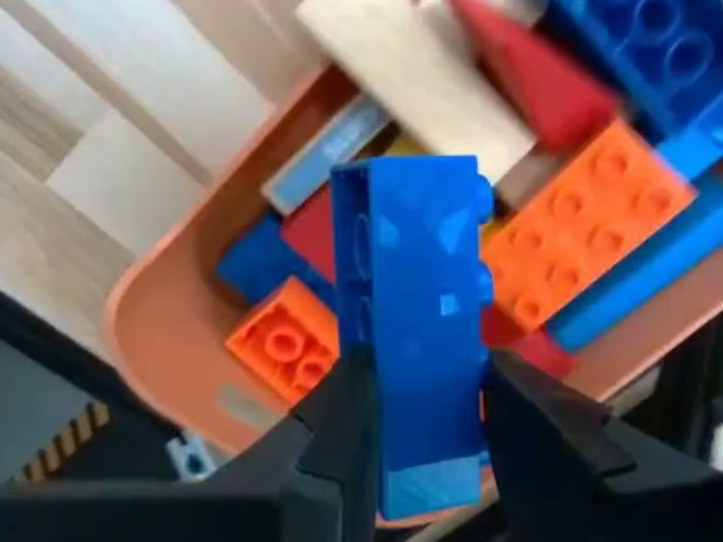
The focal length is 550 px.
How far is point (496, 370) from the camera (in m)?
0.09
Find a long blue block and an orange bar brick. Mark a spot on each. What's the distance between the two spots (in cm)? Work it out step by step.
Long blue block: at (412, 202), depth ≈ 9.3 cm
Orange bar brick: at (615, 195), depth ≈ 16.3 cm
Difference in the image plane ≈ 6.5 cm
Depth difference = 16.3 − 9.3 = 7.0 cm
Total distance = √(difference in the image plane² + depth difference²) = √(6.5² + 7.0²) = 9.6 cm
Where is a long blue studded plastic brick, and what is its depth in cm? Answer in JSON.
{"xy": [652, 22], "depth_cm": 14.6}
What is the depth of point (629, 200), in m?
0.16
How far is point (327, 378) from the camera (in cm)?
9.1
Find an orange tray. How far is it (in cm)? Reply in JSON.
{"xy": [175, 310], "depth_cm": 19.1}
